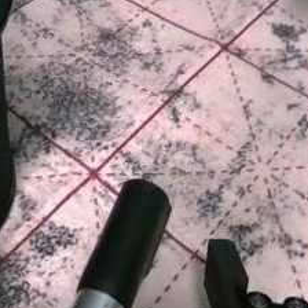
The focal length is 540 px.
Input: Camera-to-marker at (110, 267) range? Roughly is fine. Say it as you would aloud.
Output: Eighteen centimetres.
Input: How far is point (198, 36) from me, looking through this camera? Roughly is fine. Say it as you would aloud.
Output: Twenty-eight centimetres.
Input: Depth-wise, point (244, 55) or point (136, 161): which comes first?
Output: Point (136, 161).
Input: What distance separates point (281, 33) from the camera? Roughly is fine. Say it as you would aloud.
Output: Twenty-nine centimetres.
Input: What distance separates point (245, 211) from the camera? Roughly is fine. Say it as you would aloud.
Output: Twenty-two centimetres.
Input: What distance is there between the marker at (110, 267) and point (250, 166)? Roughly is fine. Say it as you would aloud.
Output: Eight centimetres.
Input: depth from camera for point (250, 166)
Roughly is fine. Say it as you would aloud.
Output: Twenty-four centimetres.
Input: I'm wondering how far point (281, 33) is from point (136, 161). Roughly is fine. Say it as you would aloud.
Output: Twelve centimetres.
